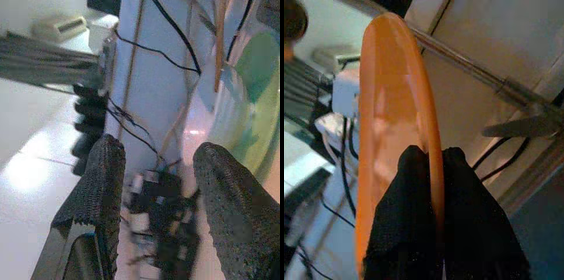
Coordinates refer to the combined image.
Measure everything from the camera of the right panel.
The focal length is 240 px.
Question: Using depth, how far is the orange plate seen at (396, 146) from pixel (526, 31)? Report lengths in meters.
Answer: 0.238 meters or so.

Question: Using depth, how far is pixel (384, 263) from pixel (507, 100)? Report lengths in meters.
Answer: 0.263 meters or so.

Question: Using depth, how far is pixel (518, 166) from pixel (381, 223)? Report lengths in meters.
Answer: 0.300 meters or so.

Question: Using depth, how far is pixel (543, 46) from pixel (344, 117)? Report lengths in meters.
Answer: 0.316 meters or so.

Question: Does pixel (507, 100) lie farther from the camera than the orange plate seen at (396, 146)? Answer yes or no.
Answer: Yes.

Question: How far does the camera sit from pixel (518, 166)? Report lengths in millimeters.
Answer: It's 325 millimeters away.

